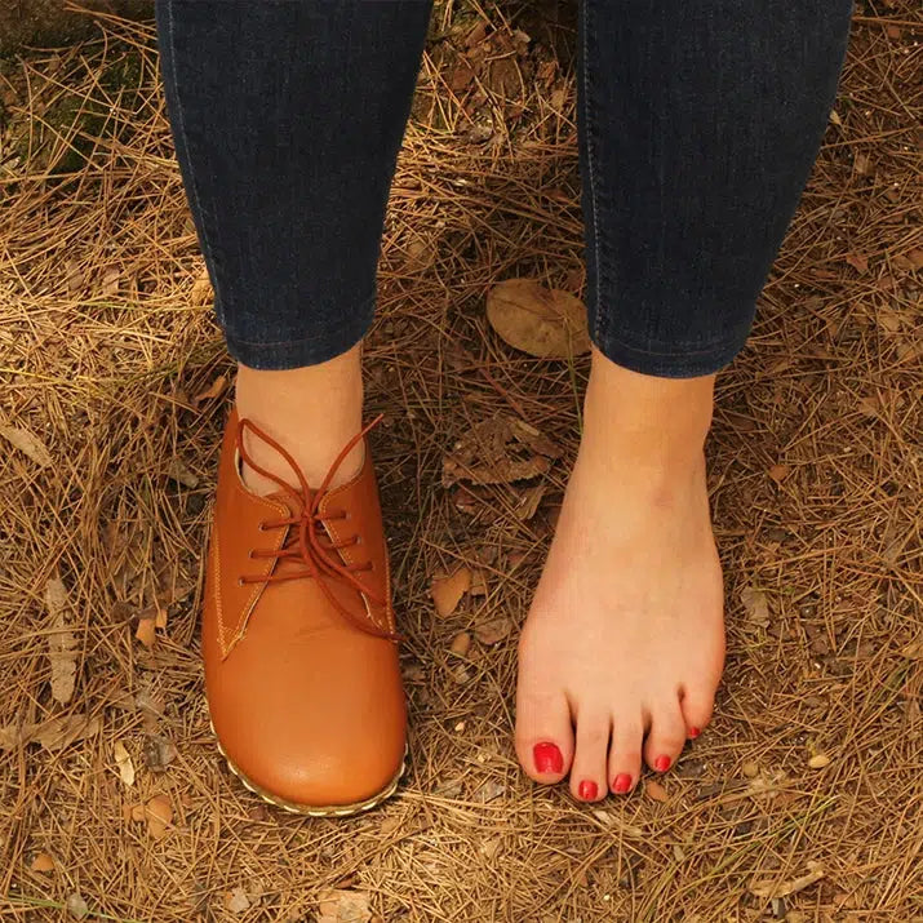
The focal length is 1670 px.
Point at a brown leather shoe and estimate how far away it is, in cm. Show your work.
Location: (304, 638)
Opposite edges: (253, 425), (327, 812)
Apparent span = √((327 - 253)² + (812 - 425)²) = 394 px
Physical span ≈ 18.8 cm
Depth = focal length · physical span / apparent span = 1670 · 18.8 / 394 = 79.7 cm
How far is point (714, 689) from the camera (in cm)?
81.4
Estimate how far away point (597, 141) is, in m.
0.668
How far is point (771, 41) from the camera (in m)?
0.622
